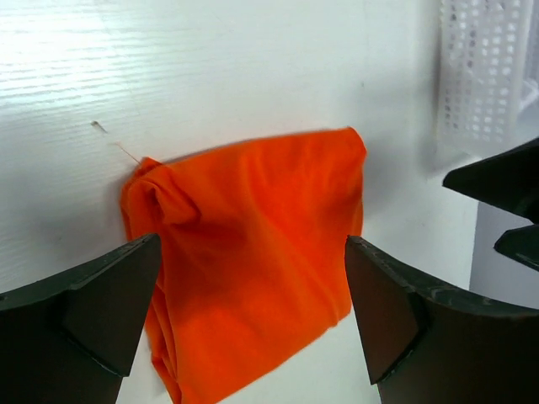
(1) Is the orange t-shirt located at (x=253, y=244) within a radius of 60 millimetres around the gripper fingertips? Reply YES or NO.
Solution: NO
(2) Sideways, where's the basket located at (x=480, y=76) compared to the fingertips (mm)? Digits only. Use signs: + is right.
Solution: 251
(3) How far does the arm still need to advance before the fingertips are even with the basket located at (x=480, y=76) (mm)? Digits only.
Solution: 269
